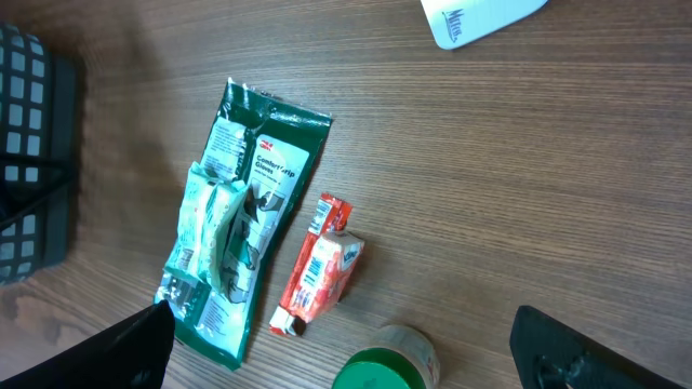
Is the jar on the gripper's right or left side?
Right.
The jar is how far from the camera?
23.8cm.
